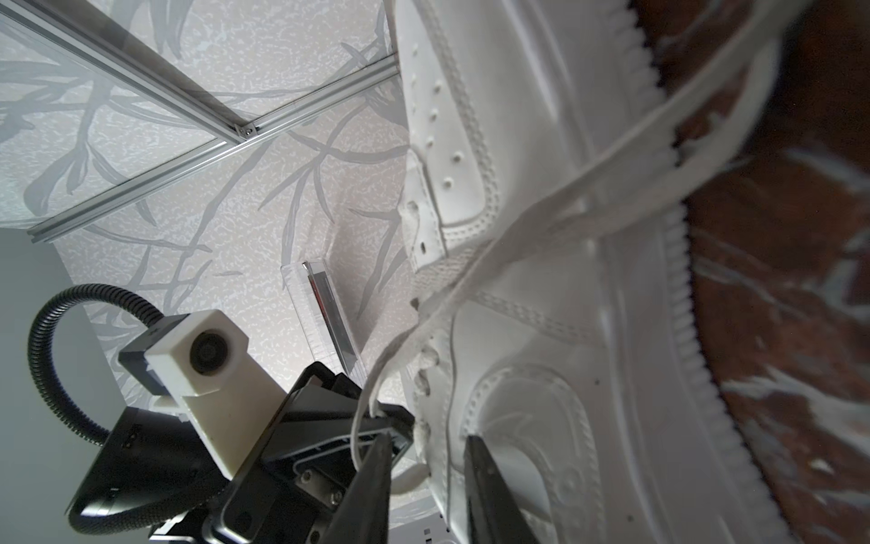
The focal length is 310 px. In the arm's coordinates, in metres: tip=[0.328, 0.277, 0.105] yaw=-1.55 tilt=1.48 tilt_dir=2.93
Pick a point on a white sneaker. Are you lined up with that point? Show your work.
White sneaker: pixel (551, 350)
Spot straight below the gripper: (547, 403)
Offset right in the image ≈ -0.015 m
Offset up in the image ≈ 0.001 m
Image right, in the arm's axes = (cos(yaw), sin(yaw)) = (cos(-1.55), sin(-1.55)) = (0.021, -1.000)
Image up, in the arm's axes = (-sin(yaw), cos(yaw)) = (1.000, 0.021)
Move = offset right * image right + offset up * image up = -0.015 * (0.021, -1.000) + 0.001 * (1.000, 0.021) = (0.001, 0.015) m
Goal = tip + move = (0.328, 0.277) + (0.001, 0.015) = (0.329, 0.292) m
Length of the move = sqrt(0.001^2 + 0.015^2) = 0.015 m
Lined up (within 0.02 m)? 0.015 < 0.02, so yes
